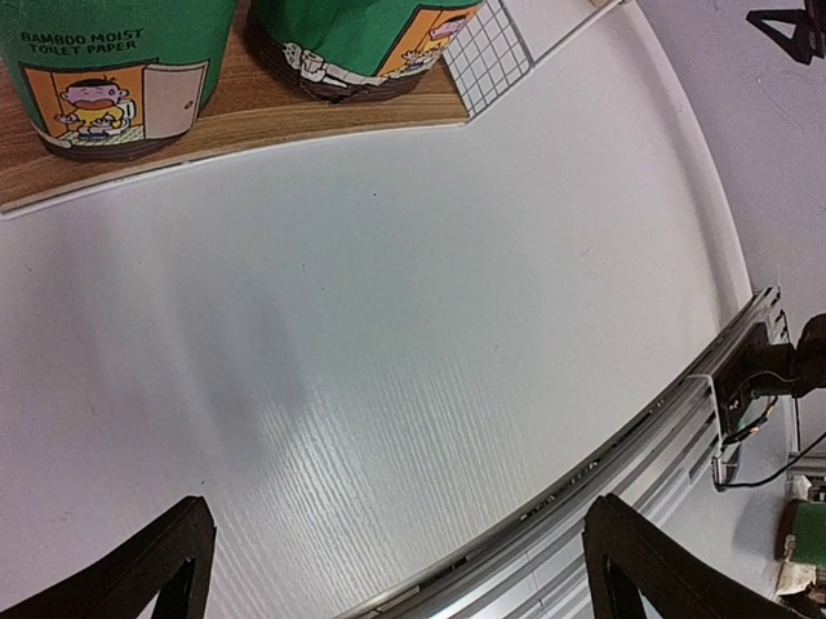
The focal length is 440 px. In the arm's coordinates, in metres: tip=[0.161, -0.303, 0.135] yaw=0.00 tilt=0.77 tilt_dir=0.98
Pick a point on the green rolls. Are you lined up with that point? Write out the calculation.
Green rolls: at (110, 66)
Going straight down, the gripper lands at: (276, 447)
Offset right in the image ~ -0.089 m
Offset up in the image ~ 0.135 m
Image right, in the arm's axes = (cos(yaw), sin(yaw)) = (cos(0.00), sin(0.00)) = (1.000, 0.000)
Image up, in the arm's axes = (-sin(yaw), cos(yaw)) = (0.000, 1.000)
Move = offset right * image right + offset up * image up = -0.089 * (1.000, 0.000) + 0.135 * (0.000, 1.000) = (-0.089, 0.135) m
New position = tip + move = (0.161, -0.303) + (-0.089, 0.135) = (0.072, -0.168) m
Length of the move = sqrt((-0.089)**2 + 0.135**2) = 0.162 m
Lined up (within 0.02 m)? 0.162 >= 0.02, so no
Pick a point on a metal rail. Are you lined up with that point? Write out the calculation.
Metal rail: at (620, 451)
Going straight down, the gripper lands at: (276, 447)
Offset right in the image ~ 0.264 m
Offset up in the image ~ -0.028 m
Image right, in the arm's axes = (cos(yaw), sin(yaw)) = (cos(0.00), sin(0.00)) = (1.000, 0.000)
Image up, in the arm's axes = (-sin(yaw), cos(yaw)) = (0.000, 1.000)
Move = offset right * image right + offset up * image up = 0.264 * (1.000, 0.000) + (-0.028) * (0.000, 1.000) = (0.264, -0.028) m
New position = tip + move = (0.161, -0.303) + (0.264, -0.028) = (0.425, -0.331) m
Length of the move = sqrt(0.264**2 + (-0.028)**2) = 0.265 m
Lined up (within 0.02 m)? 0.265 >= 0.02, so no
